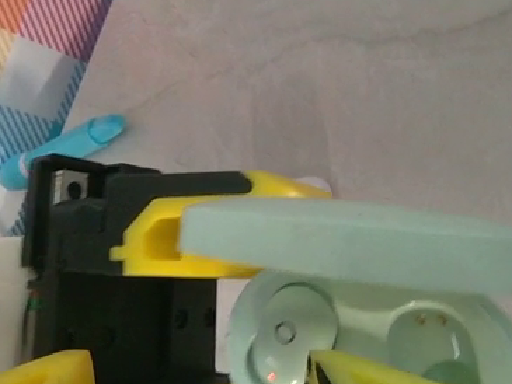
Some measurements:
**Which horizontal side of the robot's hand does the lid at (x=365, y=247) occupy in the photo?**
right

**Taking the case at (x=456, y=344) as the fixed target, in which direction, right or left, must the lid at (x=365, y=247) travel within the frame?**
right

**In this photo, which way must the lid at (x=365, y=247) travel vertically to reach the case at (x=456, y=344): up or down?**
down

